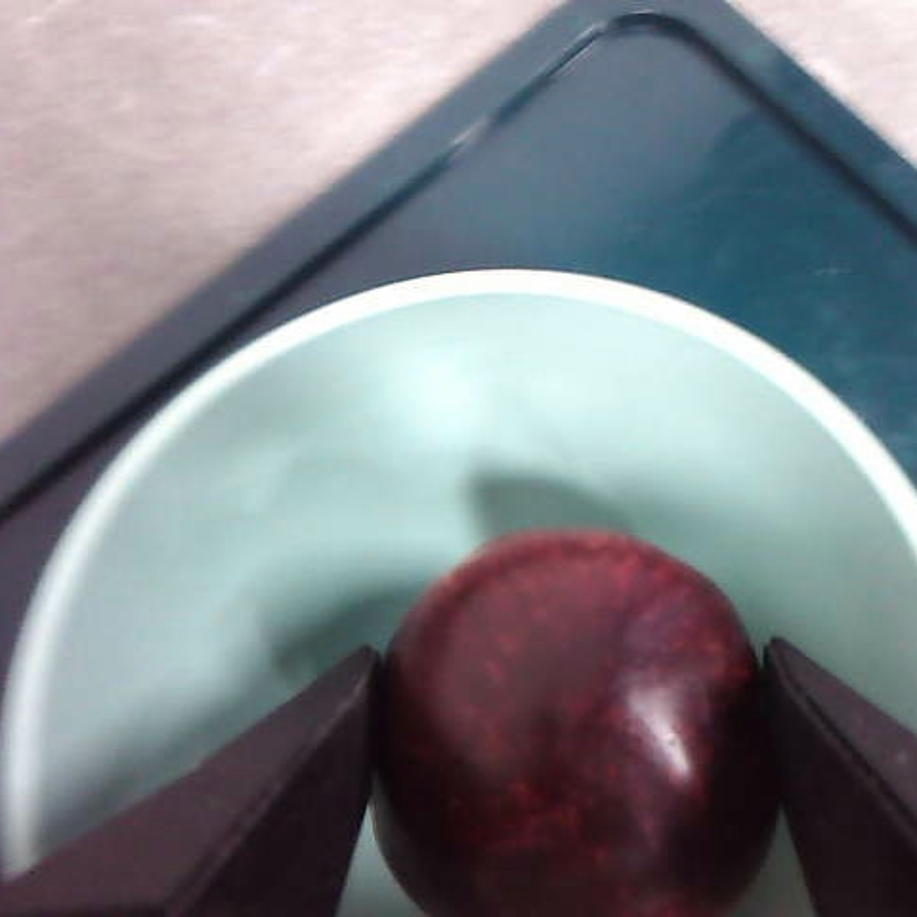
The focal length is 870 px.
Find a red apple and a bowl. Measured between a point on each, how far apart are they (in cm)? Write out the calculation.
Red apple: pixel (575, 768), depth ≈ 9.7 cm
Bowl: pixel (423, 419), depth ≈ 14.7 cm
Difference in the image plane ≈ 4.9 cm
Depth difference = 14.7 − 9.7 = 5.0 cm
Straight-line distance = √(difference in the image plane² + depth difference²) = √(4.9² + 5.0²) = 7.0 cm
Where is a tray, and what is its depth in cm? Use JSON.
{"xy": [644, 144], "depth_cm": 19.8}
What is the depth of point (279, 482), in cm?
13.7
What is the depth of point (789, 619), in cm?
14.0
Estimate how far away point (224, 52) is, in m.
0.20
